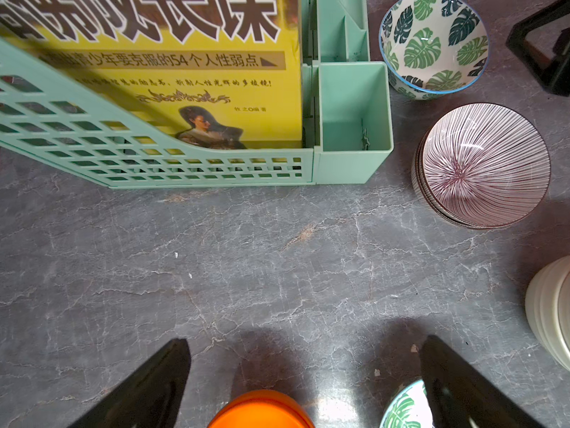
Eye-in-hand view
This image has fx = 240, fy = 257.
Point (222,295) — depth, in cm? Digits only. 28.3
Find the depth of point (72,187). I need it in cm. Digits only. 32.1
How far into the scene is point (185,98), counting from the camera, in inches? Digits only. 6.9
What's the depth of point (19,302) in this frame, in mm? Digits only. 303
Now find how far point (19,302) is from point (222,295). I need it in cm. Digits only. 23.6
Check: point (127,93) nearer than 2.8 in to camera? no
